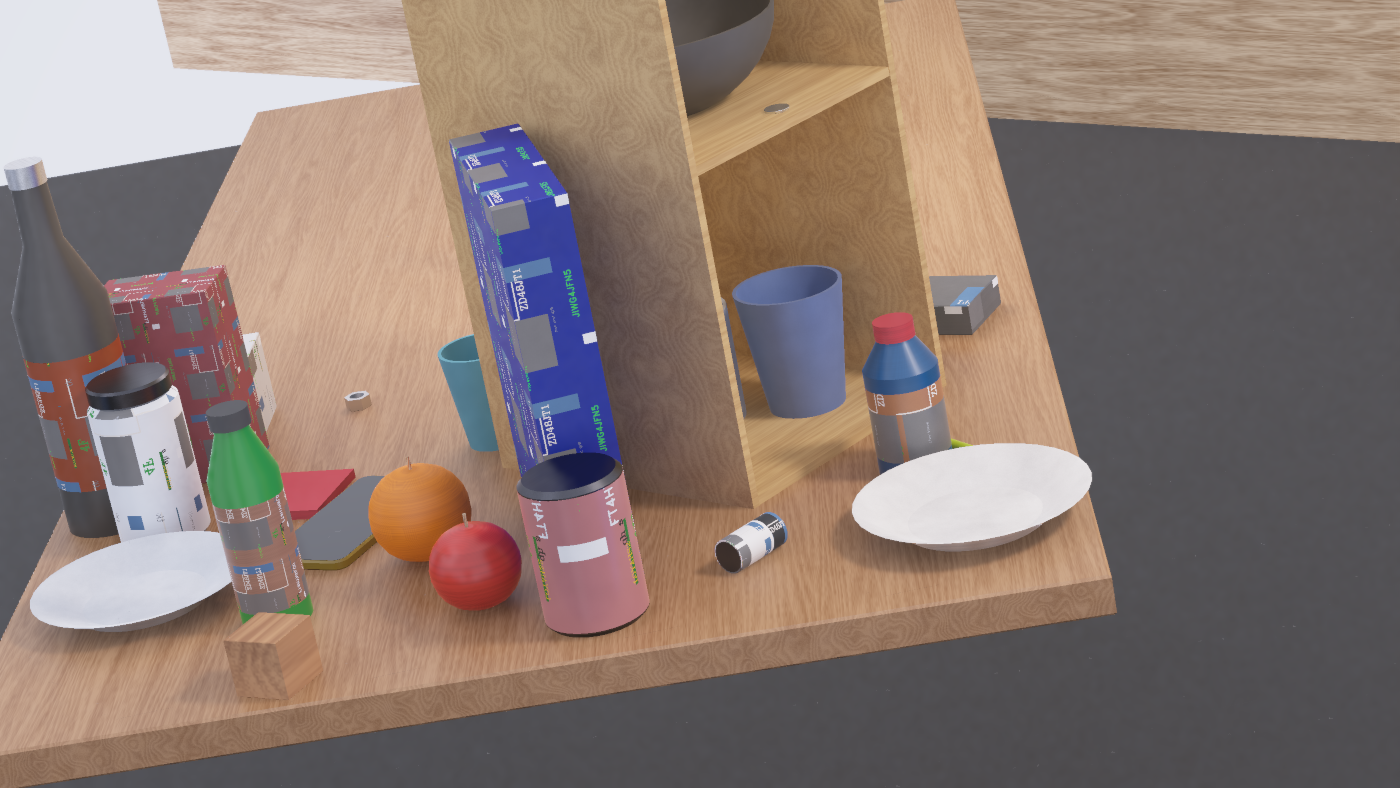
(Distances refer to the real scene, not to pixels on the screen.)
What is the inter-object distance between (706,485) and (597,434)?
0.171 meters

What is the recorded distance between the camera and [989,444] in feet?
7.787

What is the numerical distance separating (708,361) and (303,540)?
1.156 feet

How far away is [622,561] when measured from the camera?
222.6 centimetres

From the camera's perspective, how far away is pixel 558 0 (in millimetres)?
2324

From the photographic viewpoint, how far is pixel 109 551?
2.498m

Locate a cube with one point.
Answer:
(273, 656)

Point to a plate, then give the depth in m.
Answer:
(972, 495), 2.338 m

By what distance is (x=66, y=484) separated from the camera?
101.26 inches

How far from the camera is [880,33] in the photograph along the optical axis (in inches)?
96.67

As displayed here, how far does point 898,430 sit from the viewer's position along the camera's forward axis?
237.8cm

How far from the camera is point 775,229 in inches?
102.57

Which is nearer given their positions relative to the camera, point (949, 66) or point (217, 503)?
point (217, 503)

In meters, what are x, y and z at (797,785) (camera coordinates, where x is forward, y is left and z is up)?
(3.903, -0.117, -0.469)

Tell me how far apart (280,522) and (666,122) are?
1.298 feet

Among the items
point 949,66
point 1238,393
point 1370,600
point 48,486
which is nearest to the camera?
point 949,66

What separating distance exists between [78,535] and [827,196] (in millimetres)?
652

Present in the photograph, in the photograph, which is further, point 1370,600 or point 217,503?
point 1370,600

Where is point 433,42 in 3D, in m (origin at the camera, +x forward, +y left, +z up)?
(2.427, 0.198, 0.262)
